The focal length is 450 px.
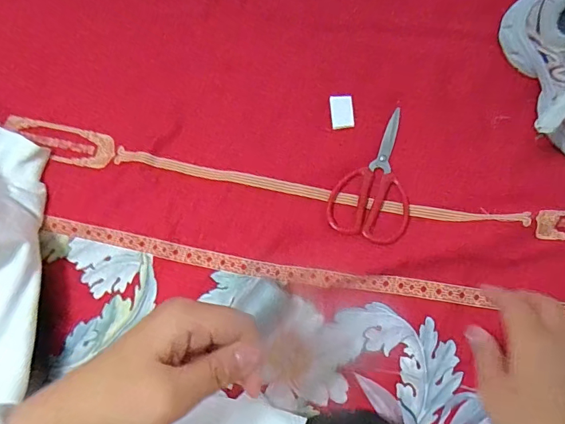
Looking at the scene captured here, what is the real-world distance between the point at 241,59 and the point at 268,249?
221 mm

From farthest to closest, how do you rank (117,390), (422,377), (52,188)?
(52,188) > (422,377) > (117,390)

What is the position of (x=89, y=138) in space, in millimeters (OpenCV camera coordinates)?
(-213, -81, 518)

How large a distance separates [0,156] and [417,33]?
18.07 inches

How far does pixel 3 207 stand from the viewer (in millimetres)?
452

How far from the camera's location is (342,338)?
43.1 cm

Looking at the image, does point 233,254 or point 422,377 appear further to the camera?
point 233,254

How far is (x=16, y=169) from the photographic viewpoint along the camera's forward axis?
49.6cm

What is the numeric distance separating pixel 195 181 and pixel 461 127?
0.28 meters

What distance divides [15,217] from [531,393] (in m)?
0.46

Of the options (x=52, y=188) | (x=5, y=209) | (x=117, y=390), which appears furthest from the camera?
(x=52, y=188)

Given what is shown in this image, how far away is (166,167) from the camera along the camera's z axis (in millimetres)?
490

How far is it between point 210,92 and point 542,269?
1.294ft

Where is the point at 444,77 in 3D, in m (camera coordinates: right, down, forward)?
(0.172, -0.143, 0.470)

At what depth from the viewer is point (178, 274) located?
1.543 ft

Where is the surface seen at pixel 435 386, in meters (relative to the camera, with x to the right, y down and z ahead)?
(0.141, 0.161, 0.408)

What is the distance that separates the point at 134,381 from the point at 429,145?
1.175 ft

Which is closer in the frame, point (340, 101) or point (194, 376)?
point (194, 376)

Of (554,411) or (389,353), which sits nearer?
(554,411)

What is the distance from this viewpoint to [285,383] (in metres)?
0.43

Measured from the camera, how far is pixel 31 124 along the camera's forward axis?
1.735 ft

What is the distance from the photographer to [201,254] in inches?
18.58

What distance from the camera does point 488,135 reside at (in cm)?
45.6
